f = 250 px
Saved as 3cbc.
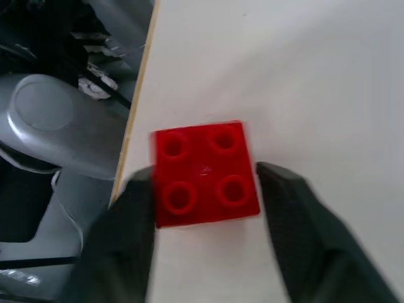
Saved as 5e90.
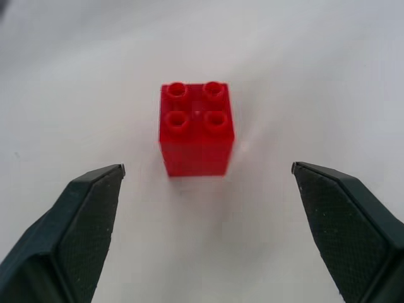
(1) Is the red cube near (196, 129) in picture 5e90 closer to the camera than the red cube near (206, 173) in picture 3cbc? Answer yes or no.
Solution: No
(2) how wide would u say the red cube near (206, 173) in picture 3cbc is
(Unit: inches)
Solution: Roughly 1.4in
